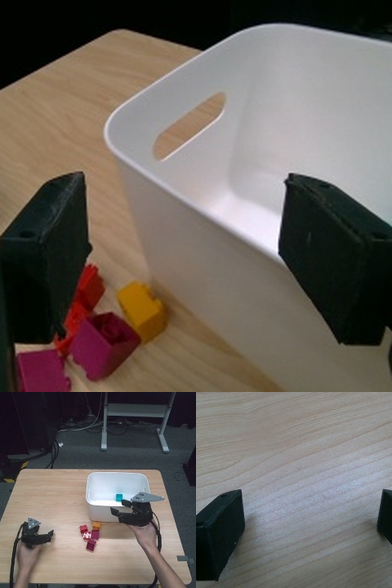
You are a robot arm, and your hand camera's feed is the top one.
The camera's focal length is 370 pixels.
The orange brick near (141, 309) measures 2.5 cm across.
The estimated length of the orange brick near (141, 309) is 4.2 cm.
